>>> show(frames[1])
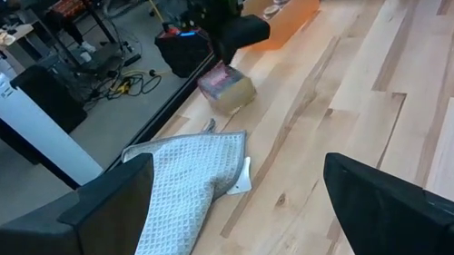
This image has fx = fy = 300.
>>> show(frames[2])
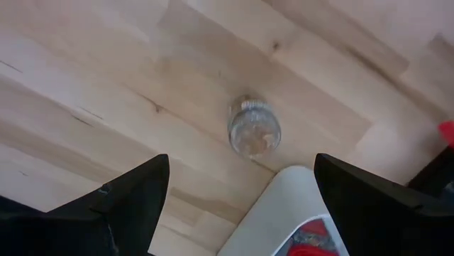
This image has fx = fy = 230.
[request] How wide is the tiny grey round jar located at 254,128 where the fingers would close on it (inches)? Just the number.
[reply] 1.5
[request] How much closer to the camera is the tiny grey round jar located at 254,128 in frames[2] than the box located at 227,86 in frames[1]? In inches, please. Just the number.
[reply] 12.7
